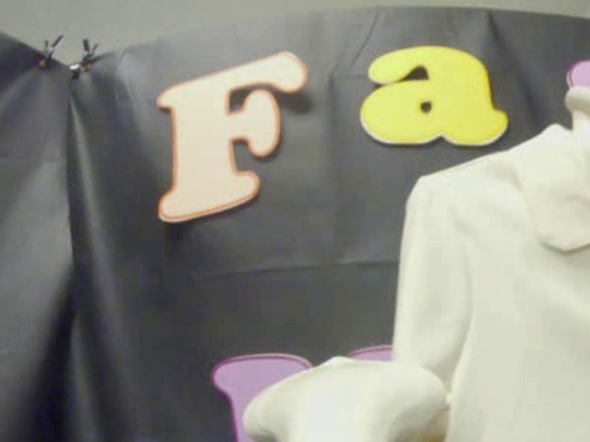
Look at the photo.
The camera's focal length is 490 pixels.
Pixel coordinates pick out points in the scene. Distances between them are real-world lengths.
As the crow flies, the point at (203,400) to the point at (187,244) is twenty-six centimetres.
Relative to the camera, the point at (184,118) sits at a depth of eighty-two centimetres.
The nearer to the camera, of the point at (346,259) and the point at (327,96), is the point at (346,259).
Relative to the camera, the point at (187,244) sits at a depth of seventy-three centimetres.
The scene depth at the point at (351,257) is sixty-seven centimetres.
